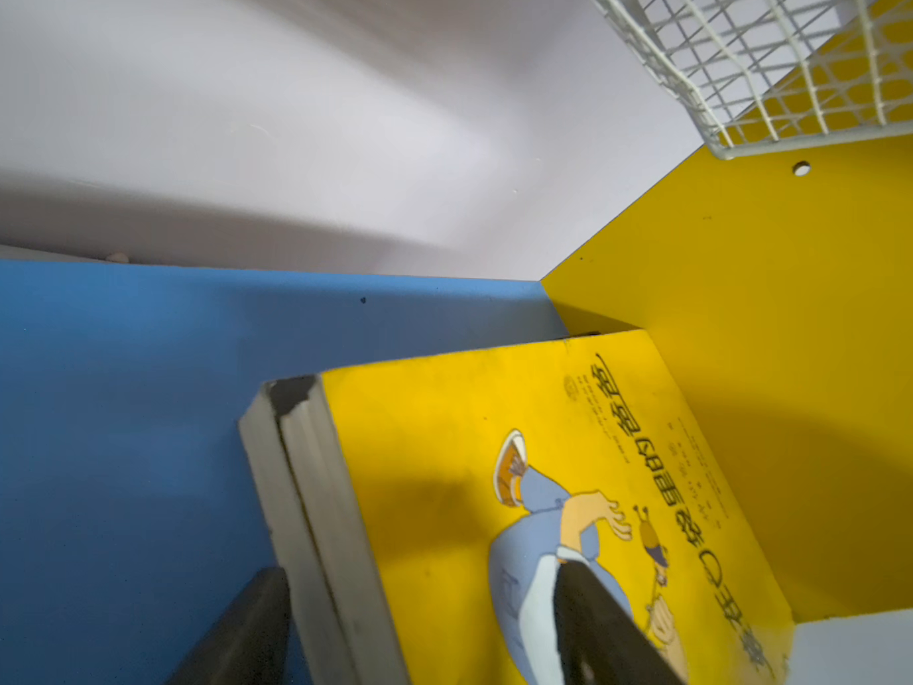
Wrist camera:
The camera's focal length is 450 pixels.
**If the image is split into two equal columns numbered 0 and 1 from the left, which holds the blue board at (18, 536), column 1 or column 0?**
Column 0

**With the camera held level facing south, which way from centre lies the blue board at (18, 536), west or east?**
East

